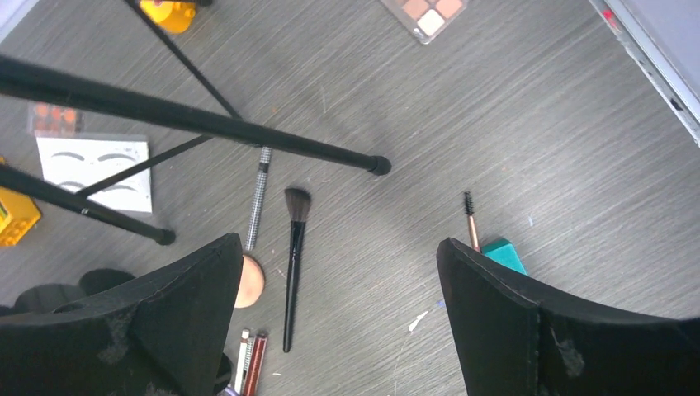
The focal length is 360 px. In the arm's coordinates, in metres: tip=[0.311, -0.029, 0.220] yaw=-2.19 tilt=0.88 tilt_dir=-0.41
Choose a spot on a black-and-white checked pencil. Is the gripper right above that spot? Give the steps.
Black-and-white checked pencil: pixel (253, 210)
Going straight down, the gripper lands at: (393, 215)
Gap right in the image ≈ -0.146 m
Gap up in the image ≈ 0.004 m
Image right, in the arm's axes = (cos(yaw), sin(yaw)) = (cos(-2.19), sin(-2.19)) = (-0.580, -0.814)
Image up, in the arm's axes = (-sin(yaw), cos(yaw)) = (0.814, -0.580)
Move = gap right · image right + gap up · image up = -0.146 · (-0.580, -0.814) + 0.004 · (0.814, -0.580) = (0.088, 0.117) m
New position = tip + move = (0.311, -0.029) + (0.088, 0.117) = (0.399, 0.088) m
Length of the move = √(0.088² + 0.117²) = 0.146 m
Lined up (within 0.02 m)? 0.146 ≥ 0.02, so no
